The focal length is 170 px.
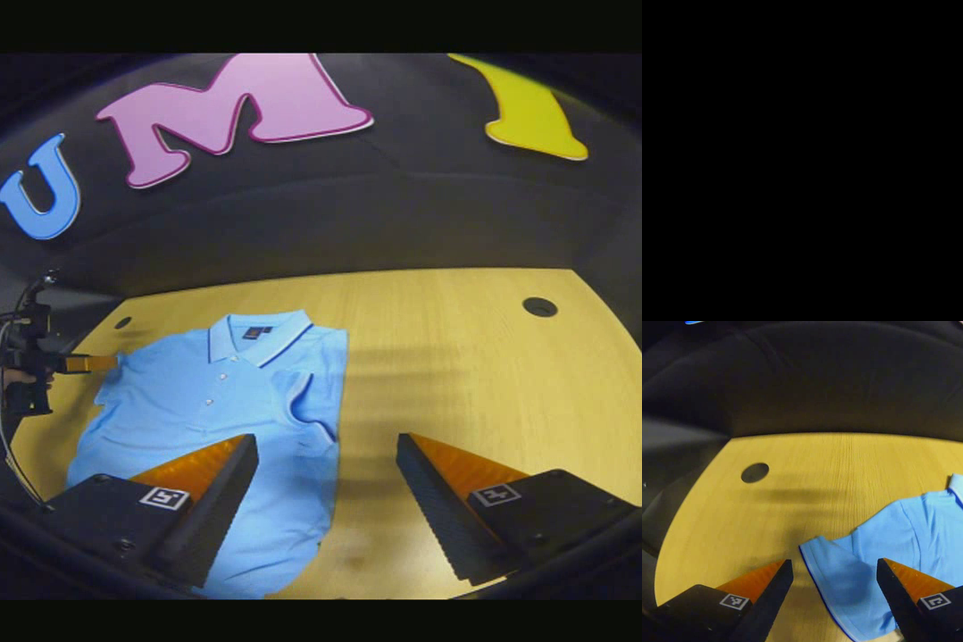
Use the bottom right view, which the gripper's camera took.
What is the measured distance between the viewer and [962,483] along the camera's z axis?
19.6 centimetres

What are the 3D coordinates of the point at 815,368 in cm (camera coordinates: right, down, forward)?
(0.8, -19.2, 20.6)

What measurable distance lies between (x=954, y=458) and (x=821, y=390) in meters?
0.312

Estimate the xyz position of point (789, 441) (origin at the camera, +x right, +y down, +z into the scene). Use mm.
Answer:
(-31, -97, 360)

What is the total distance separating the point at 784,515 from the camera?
22.8 centimetres

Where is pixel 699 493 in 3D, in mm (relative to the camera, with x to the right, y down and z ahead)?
(-205, 24, 294)

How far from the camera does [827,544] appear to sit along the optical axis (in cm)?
18.4

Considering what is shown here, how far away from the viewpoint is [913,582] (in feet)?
0.253

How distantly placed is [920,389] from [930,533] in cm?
25.9

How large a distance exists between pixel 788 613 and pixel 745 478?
24.5 cm

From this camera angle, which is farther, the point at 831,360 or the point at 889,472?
the point at 889,472

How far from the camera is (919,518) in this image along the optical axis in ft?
0.592

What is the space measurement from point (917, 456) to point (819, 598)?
1.036ft

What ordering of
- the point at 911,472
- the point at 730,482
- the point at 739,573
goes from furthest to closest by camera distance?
the point at 730,482
the point at 911,472
the point at 739,573

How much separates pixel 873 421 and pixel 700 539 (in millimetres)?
388

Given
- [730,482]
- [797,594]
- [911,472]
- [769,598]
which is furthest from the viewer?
[730,482]

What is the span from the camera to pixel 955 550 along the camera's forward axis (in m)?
0.128

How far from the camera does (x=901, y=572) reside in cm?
9.6

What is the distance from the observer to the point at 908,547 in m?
0.158

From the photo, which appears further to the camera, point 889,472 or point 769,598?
point 889,472

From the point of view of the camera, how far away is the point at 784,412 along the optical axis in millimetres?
308

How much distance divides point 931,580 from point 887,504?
0.149 m

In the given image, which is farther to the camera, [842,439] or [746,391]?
[842,439]
